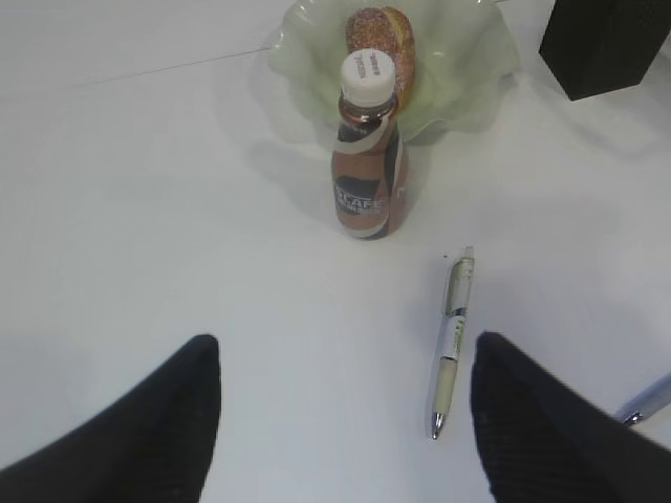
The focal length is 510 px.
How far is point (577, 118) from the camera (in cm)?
47.4
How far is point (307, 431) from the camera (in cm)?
35.5
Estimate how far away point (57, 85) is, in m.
0.538
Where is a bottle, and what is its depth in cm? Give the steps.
Position in the image: (369, 162)
Edge pixels: (336, 144), (403, 144)
Size in pixels = 403 - 336 = 67 px
Real size ~ 4.5 cm
Distance from the camera = focal length * real size / size in pixels = 510 * 4.5 / 67 = 34.3 cm
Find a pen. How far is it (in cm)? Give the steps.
Position in the image: (457, 287)
Edge pixels: (433, 438), (463, 253)
Size in pixels = sqrt((463 - 433)**2 + (438 - 253)**2) = 187 px
Real size ~ 14.0 cm
Distance from the camera = focal length * real size / size in pixels = 510 * 14.0 / 187 = 38.2 cm
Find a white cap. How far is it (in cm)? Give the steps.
Position in the image: (367, 72)
Edge pixels: (368, 49), (368, 107)
Size in pixels = 107 - 49 = 58 px
Real size ~ 3.3 cm
Distance from the camera = focal length * real size / size in pixels = 510 * 3.3 / 58 = 29.0 cm
